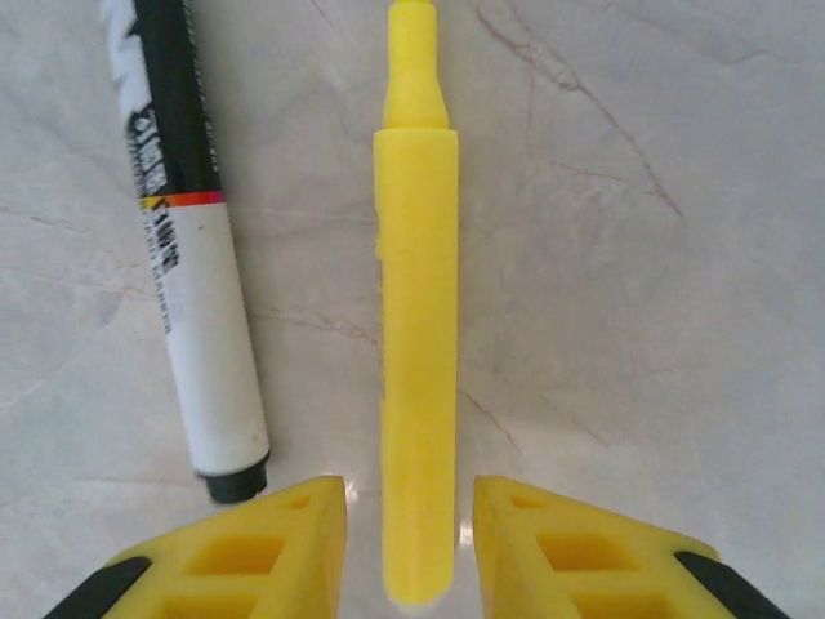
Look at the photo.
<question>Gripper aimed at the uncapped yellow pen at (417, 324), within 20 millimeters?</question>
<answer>no</answer>
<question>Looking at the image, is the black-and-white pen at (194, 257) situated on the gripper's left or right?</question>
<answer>left</answer>
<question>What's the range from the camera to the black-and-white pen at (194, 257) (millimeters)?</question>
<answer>98</answer>
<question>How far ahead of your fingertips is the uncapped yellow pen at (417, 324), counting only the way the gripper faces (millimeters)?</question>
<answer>11</answer>
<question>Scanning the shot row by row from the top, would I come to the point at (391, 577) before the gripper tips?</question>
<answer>no</answer>
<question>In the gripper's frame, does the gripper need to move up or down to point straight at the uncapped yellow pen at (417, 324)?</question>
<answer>up</answer>
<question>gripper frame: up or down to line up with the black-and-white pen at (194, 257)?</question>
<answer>up</answer>
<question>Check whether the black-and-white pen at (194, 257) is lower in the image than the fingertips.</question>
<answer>no</answer>
